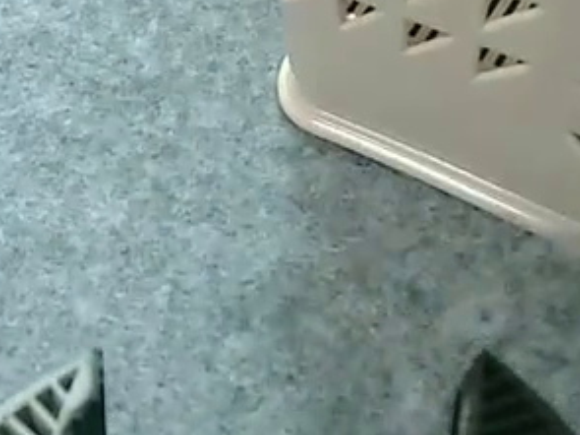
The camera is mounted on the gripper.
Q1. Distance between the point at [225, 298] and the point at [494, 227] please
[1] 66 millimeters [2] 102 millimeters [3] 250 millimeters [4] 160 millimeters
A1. 1

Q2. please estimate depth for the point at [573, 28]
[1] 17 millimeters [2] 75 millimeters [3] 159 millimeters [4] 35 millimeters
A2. 3

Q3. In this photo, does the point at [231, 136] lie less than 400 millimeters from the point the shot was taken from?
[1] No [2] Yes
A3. 2

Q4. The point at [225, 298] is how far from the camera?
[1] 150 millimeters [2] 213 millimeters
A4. 2

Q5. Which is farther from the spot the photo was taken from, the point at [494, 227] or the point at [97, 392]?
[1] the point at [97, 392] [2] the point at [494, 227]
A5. 2

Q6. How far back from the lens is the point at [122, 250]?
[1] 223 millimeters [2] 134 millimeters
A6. 1

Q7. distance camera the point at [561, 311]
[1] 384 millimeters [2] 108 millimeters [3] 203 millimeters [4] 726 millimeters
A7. 3

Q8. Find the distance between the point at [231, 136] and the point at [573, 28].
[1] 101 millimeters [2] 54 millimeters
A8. 1

